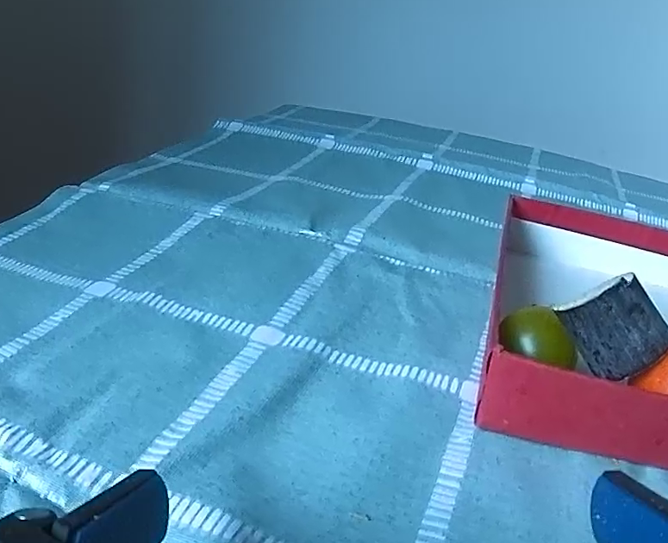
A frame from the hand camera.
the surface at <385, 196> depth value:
45.3 centimetres
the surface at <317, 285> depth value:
31.9 centimetres
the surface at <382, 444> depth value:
21.5 centimetres
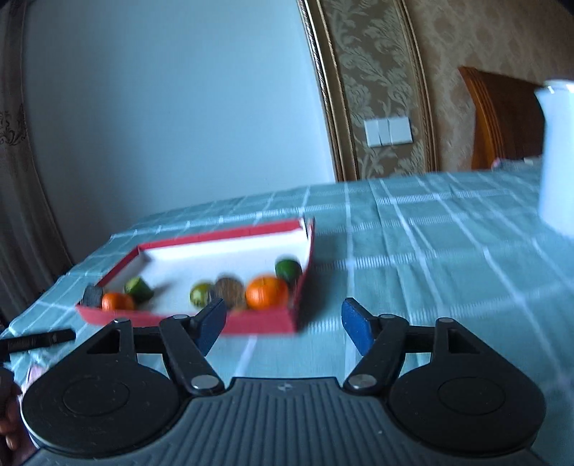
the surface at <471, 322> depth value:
18.9 centimetres
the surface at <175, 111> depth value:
81.8 centimetres
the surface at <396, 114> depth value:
80.0 centimetres
